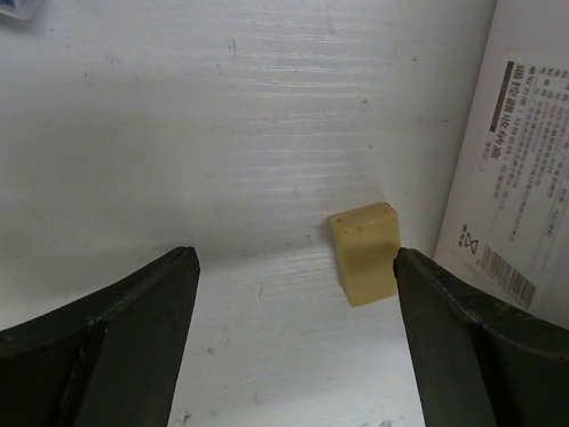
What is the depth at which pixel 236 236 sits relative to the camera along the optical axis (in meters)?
0.156

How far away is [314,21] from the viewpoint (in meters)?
0.133

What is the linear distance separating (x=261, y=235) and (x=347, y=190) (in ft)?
0.111

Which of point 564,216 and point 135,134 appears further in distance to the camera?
point 135,134

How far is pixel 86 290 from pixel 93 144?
0.166 ft

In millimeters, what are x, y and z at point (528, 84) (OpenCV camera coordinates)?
(68, -36, 120)

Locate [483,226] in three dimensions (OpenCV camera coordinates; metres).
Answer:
(0.064, 0.004, 0.139)

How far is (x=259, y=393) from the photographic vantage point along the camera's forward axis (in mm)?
184

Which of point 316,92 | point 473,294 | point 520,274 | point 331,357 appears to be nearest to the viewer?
point 473,294

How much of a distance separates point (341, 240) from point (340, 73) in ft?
0.180

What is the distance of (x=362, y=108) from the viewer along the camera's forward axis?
0.478ft

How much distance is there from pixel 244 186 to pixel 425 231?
71mm

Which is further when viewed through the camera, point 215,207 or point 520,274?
point 215,207

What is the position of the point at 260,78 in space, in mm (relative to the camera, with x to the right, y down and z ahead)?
(-7, -41, 137)

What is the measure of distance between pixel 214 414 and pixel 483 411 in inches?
5.33

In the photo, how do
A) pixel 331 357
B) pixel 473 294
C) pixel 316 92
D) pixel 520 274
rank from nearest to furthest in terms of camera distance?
pixel 473 294
pixel 520 274
pixel 316 92
pixel 331 357

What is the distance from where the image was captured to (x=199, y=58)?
0.436 ft

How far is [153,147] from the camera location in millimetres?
141

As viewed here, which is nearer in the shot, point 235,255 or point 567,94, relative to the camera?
point 567,94

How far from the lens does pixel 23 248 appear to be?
14.7cm

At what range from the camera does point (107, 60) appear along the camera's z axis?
129mm

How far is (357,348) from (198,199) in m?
0.091

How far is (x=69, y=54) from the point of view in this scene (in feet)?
0.418
